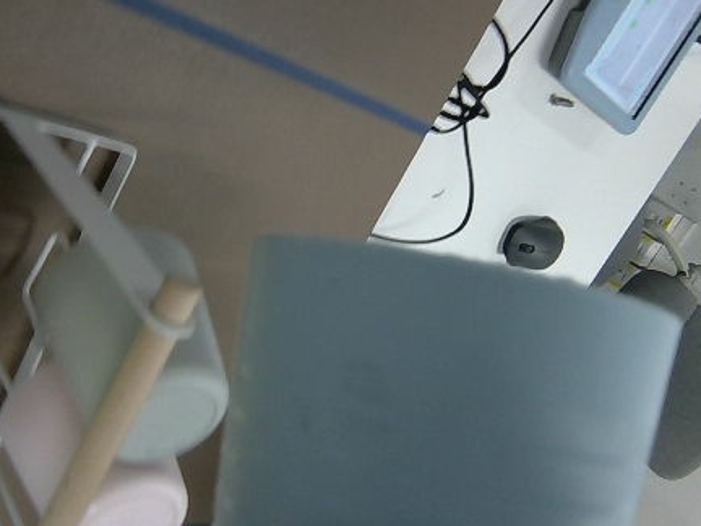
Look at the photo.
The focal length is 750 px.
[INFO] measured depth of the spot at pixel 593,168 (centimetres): 98.6
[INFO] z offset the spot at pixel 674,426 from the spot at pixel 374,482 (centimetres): 185.8
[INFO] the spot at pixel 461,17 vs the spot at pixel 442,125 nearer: spot at pixel 461,17
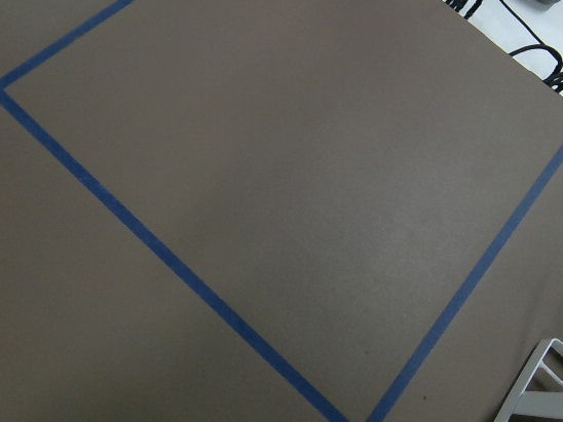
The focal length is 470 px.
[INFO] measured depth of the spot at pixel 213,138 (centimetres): 40.2
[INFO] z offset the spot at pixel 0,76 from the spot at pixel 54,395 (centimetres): 6.6
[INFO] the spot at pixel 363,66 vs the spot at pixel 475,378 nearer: spot at pixel 475,378
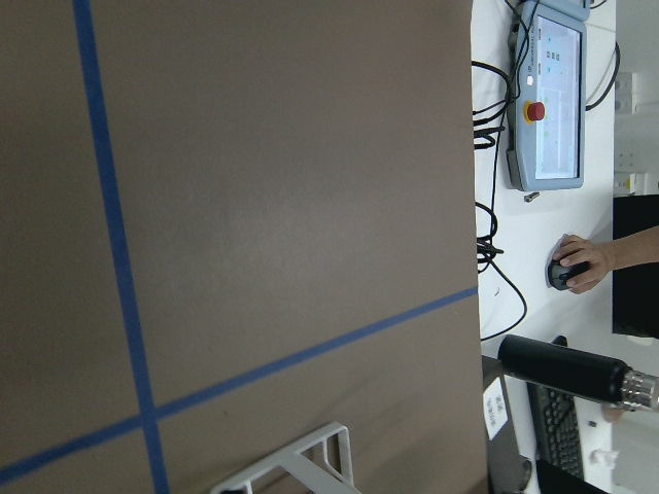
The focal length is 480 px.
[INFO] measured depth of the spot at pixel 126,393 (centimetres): 32.1
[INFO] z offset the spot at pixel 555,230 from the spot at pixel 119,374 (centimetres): 59.4
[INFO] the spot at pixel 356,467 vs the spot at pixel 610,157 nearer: spot at pixel 356,467
